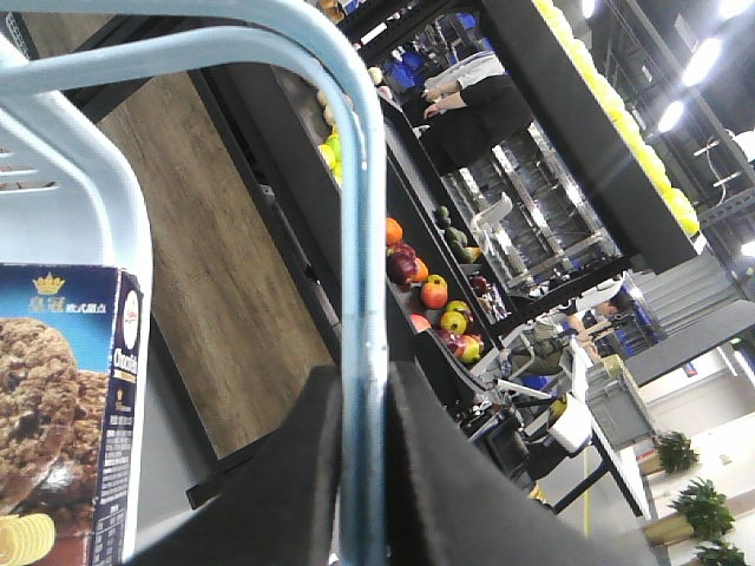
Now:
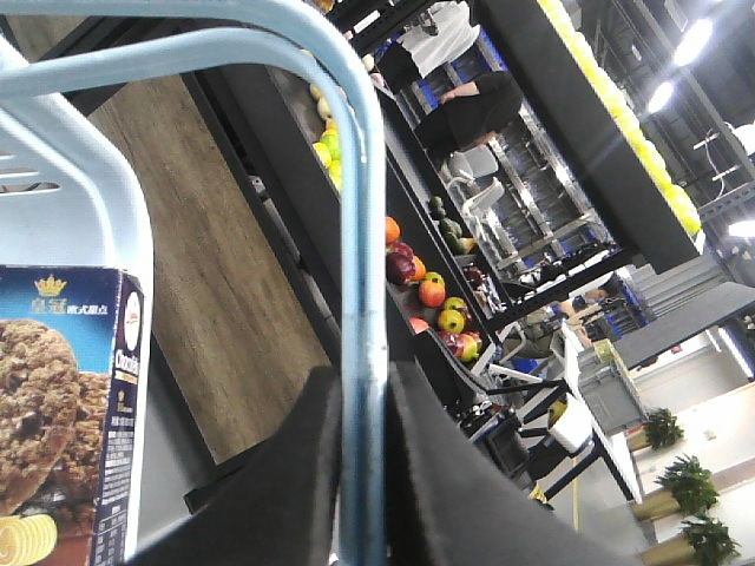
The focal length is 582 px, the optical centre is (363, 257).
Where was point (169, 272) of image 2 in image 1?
[176, 270]
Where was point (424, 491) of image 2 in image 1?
on the gripper
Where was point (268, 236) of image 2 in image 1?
[272, 234]
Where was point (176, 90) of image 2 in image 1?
[187, 93]
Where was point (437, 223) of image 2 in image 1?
[442, 232]
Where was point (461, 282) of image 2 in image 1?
[465, 288]
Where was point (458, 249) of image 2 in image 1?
[463, 257]
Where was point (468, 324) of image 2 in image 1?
[471, 327]
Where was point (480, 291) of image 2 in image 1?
[485, 299]
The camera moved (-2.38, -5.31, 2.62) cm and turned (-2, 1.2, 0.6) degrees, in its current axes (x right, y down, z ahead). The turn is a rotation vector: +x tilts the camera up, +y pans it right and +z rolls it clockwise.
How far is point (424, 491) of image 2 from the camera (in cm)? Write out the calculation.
Same point in image 1: it moves with the camera, so can't triangulate
Depth by eye ≈ 7.3 cm
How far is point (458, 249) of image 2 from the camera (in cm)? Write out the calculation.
Same point in image 1: (463, 257)
Lens distortion: small
With the camera's turn undone = (463, 257) rotated by (2, -1.2, -0.6) degrees = (450, 236)
Disparity in y = 236 - 249 = -13 px
Pixels from centre = 236 - 257 = -21 px
Depth = (focal length * move down - pixels from centre * move ahead) / disparity = (582 * (-5.31) - (-21) * 2.62) / (-13) = (-3090.42 - (-55.02)) / (-13) = -3035.4 / (-13) = 233.5 cm
